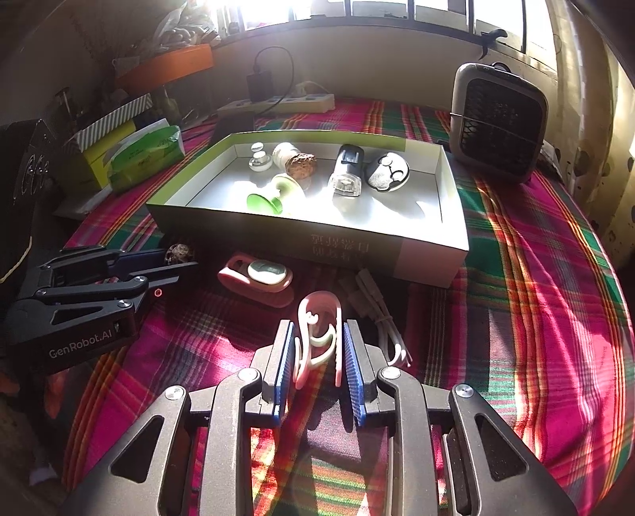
[request] Q: distance between the open box at [318, 242] and the pink-and-white clip at [318, 337], in inches? Roughly is fine. Tell me briefly.
[reply] roughly 2 inches
[request] Does the camera see the open box at [318, 242] from a shorter distance than the pink-and-white clip at [318, 337]?
[reply] no
[request] Which is the closer of the two, the point at [235, 108] or the pink cutter at [258, 280]? Tell me briefly.
[reply] Looks like the pink cutter at [258, 280].
